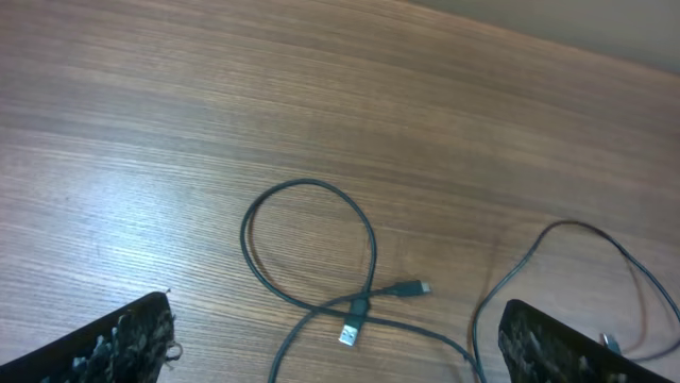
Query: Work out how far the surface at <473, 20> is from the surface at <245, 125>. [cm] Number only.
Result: 30.7
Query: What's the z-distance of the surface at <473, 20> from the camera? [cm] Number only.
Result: 42.2
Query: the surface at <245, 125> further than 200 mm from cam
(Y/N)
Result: Y
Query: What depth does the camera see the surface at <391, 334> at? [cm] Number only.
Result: 29.3
